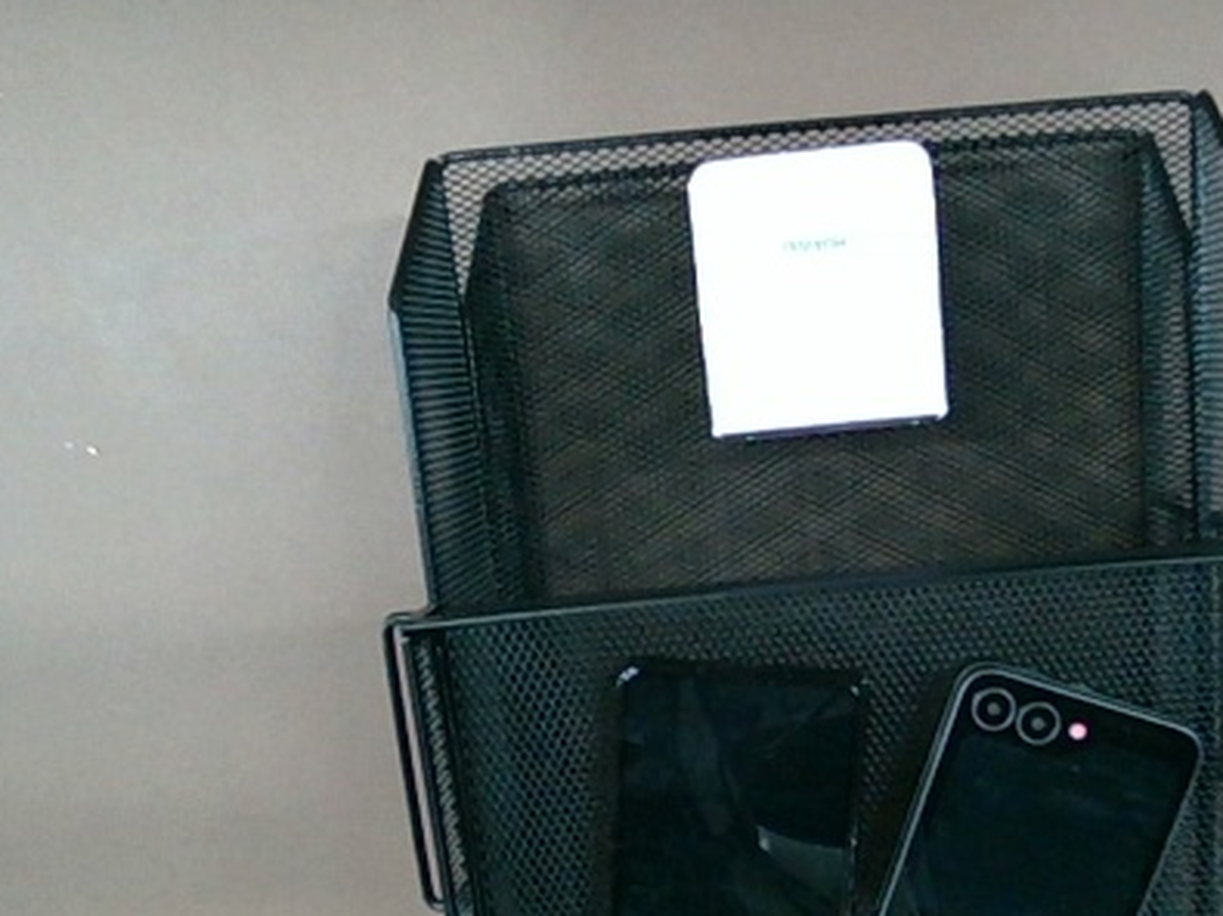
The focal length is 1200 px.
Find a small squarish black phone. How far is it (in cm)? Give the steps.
Location: (1051, 790)
Endpoints: (921, 787), (1159, 866)
Size in pixels = √((1159 - 921)² + (866 - 787)²) = 251 px
Physical size ≈ 7.1 cm
Depth = focal length × physical size / size in pixels = 1200 × 7.1 / 251 = 33.9 cm
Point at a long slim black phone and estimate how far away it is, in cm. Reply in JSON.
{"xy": [735, 756], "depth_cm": 34.4}
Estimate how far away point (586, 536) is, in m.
0.465
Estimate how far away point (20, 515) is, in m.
0.470
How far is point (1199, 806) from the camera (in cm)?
41.4
